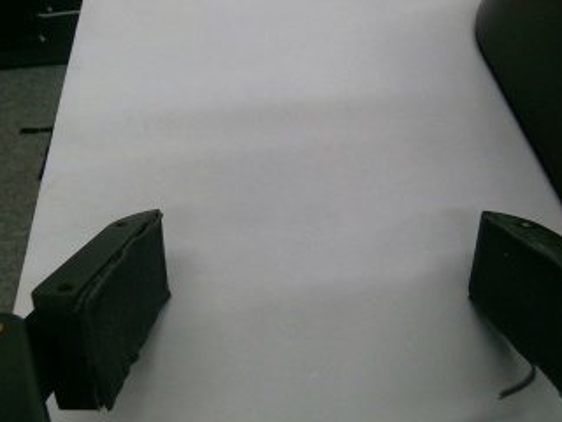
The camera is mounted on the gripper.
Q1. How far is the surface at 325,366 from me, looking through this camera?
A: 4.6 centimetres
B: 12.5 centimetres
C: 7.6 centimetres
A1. B: 12.5 centimetres

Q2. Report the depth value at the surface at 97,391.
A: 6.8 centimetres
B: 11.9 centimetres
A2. A: 6.8 centimetres

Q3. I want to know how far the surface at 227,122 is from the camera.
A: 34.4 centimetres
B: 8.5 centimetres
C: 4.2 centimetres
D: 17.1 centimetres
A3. D: 17.1 centimetres

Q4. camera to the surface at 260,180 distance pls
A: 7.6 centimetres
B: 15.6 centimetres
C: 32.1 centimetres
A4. B: 15.6 centimetres

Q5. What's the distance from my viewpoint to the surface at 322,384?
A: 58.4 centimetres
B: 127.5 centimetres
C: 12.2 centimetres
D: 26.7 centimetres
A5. C: 12.2 centimetres

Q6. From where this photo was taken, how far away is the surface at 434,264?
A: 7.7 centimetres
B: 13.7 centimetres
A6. B: 13.7 centimetres

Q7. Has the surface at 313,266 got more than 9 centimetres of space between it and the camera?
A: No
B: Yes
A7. B: Yes

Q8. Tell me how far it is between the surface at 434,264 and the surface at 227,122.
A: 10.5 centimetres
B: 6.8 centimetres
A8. A: 10.5 centimetres

